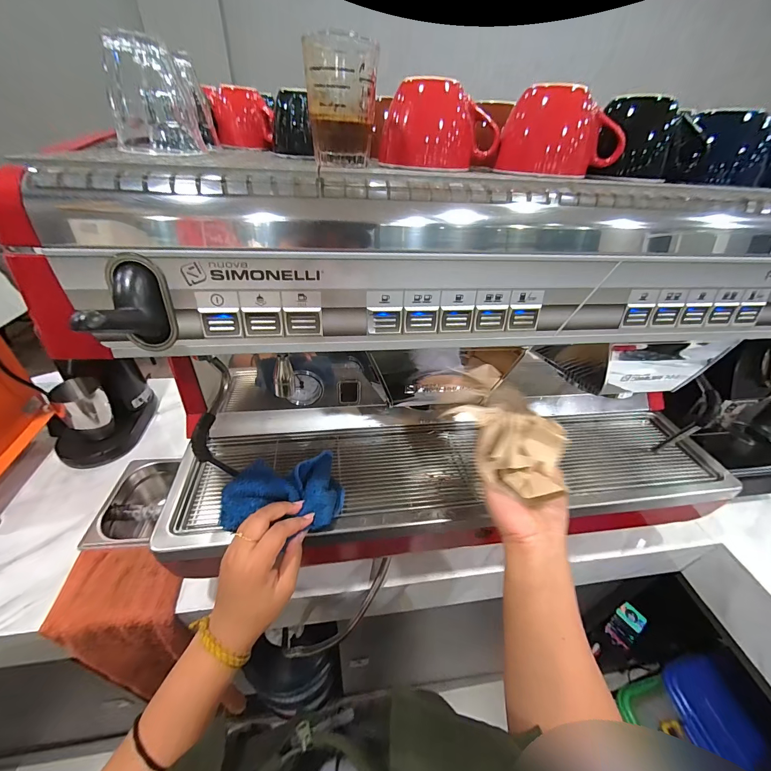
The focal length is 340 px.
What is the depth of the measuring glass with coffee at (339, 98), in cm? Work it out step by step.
Edge pixels: (339, 31), (339, 166)
Actual size ≈ 10.8 cm
Apparent size = 166 - 31 = 135 px
Depth = focal length · actual size / apparent size = 340 · 10.8 / 135 = 27.2 cm
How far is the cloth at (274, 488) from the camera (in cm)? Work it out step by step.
Edge pixels: (219, 512), (344, 492)
Actual size ≈ 14.7 cm
Apparent size = √((344 - 219)² + (512 - 492)²) = 127 px
Depth = focal length · actual size / apparent size = 340 · 14.7 / 127 = 39.4 cm
